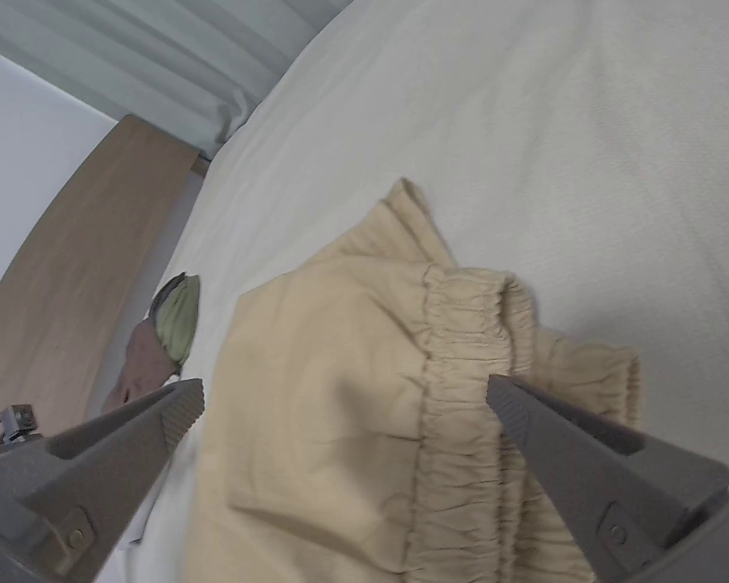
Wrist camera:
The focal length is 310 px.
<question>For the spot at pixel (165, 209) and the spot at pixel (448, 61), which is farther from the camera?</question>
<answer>the spot at pixel (165, 209)</answer>
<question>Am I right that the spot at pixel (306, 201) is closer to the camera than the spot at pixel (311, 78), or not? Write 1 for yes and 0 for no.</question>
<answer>1</answer>
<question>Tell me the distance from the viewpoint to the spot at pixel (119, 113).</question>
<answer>0.960 m</answer>
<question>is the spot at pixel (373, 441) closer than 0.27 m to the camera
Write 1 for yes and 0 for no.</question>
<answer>1</answer>
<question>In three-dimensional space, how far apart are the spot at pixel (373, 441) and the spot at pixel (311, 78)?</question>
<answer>0.682 m</answer>
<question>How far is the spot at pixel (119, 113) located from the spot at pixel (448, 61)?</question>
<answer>1.472 m</answer>
